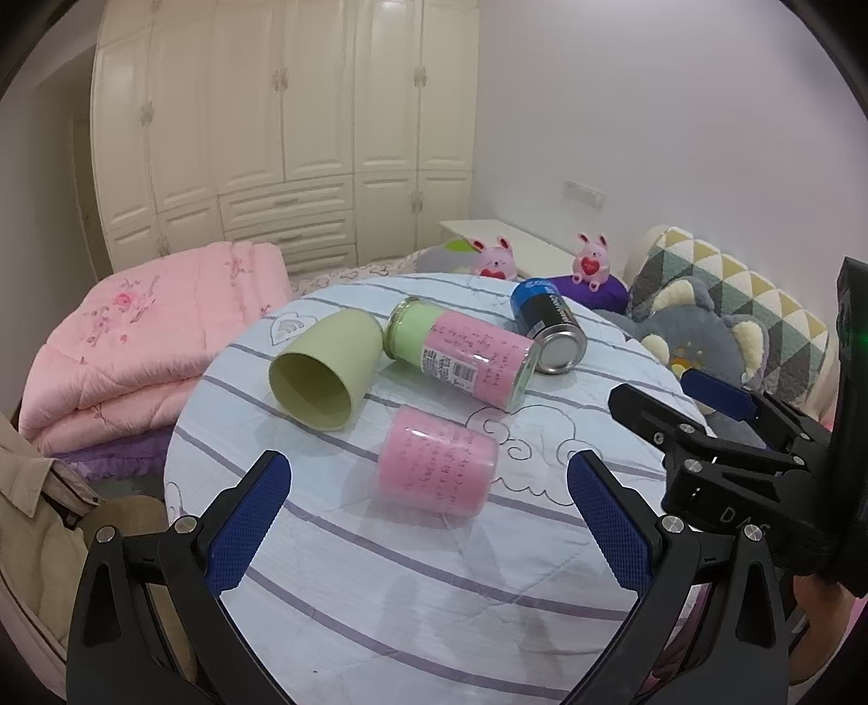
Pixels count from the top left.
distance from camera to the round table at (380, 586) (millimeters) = 164
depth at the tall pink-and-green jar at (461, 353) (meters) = 0.275
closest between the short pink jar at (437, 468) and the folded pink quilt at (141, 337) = short pink jar
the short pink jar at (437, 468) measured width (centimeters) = 6.7
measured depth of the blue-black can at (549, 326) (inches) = 12.1
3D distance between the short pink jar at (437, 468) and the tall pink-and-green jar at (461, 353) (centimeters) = 11.4
